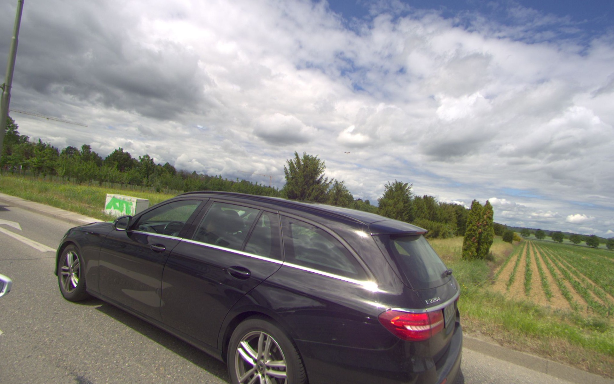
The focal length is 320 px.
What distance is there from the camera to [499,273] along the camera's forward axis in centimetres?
1942

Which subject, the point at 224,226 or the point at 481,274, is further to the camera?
the point at 481,274

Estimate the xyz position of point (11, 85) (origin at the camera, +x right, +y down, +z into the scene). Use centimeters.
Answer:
(-1606, -597, 1706)

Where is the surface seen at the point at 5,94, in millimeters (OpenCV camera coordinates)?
(-16178, -5471, 16881)

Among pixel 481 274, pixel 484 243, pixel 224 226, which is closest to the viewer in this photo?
pixel 224 226

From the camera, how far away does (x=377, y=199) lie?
30024mm

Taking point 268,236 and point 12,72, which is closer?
point 268,236

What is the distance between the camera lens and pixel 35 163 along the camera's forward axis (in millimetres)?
48617

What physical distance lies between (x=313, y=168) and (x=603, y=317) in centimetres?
1390

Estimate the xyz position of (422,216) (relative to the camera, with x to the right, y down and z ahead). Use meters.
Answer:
(13.78, 1.89, 37.97)

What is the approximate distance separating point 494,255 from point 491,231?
1.98 m

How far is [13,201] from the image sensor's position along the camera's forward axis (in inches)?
468

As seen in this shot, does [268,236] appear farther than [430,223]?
No

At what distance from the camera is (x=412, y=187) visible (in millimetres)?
32168

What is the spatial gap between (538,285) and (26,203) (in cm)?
2405

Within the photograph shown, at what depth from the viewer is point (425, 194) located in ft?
137

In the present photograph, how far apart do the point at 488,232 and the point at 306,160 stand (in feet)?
40.2

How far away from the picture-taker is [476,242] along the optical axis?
64.6ft

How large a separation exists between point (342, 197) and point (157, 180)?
48.0 m

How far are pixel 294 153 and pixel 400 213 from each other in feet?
54.3

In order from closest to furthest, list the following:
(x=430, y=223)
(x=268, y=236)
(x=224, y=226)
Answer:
(x=224, y=226), (x=268, y=236), (x=430, y=223)

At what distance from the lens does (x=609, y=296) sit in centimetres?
1631

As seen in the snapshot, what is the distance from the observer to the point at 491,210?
1994 centimetres
